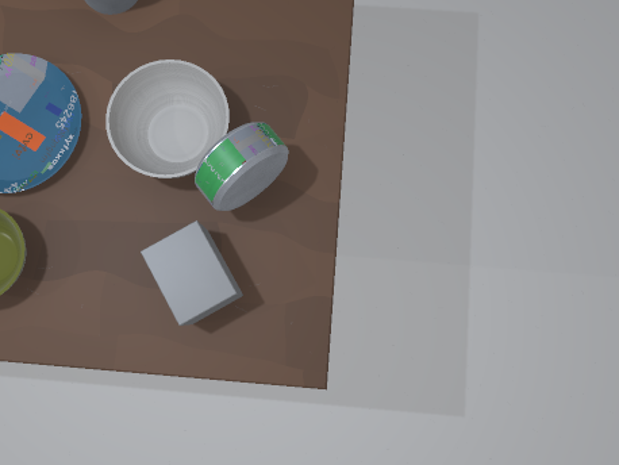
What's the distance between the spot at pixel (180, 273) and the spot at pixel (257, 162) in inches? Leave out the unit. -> 4.6
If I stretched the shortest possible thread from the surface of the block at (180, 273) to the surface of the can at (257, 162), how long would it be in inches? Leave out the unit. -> 0.7
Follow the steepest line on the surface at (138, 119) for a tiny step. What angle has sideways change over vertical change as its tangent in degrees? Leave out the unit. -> 46
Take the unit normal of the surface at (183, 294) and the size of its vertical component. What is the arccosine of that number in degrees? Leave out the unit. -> 0
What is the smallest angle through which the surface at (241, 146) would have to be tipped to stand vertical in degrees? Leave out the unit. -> 82
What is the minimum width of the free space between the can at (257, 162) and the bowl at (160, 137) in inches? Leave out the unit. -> 0.3
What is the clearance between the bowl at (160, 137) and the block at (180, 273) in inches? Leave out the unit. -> 1.8
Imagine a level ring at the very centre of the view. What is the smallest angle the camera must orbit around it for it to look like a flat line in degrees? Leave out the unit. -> 79
